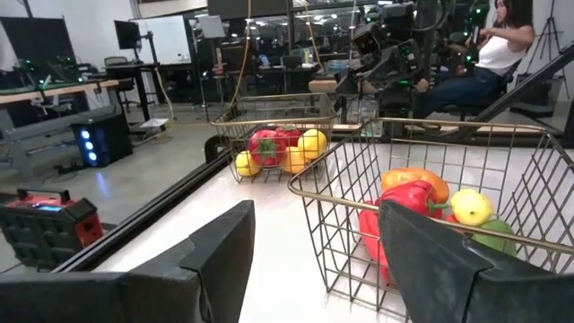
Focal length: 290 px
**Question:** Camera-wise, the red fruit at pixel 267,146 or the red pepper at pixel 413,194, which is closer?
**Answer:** the red pepper

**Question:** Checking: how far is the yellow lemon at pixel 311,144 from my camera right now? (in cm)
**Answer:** around 53.3 cm

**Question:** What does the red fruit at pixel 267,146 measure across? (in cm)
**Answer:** around 6.7 cm

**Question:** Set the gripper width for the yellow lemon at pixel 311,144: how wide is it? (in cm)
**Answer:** around 5.0 cm

